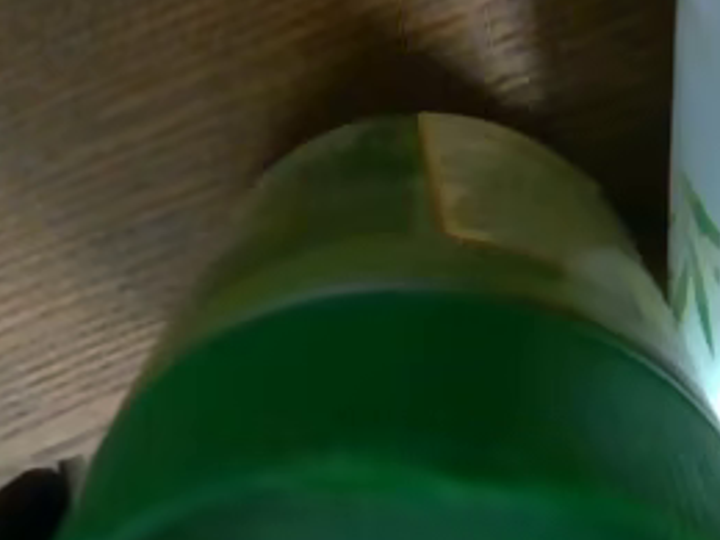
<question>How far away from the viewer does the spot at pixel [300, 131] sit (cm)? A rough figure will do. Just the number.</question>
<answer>14</answer>
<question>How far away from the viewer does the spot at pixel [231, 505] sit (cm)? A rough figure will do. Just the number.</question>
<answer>7</answer>
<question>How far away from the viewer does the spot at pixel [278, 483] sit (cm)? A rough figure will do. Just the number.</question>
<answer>6</answer>
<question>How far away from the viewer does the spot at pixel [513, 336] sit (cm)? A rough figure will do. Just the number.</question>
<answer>8</answer>
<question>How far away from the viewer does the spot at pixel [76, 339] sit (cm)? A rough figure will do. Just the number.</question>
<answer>16</answer>
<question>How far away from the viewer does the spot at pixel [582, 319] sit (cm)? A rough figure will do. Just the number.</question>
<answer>9</answer>
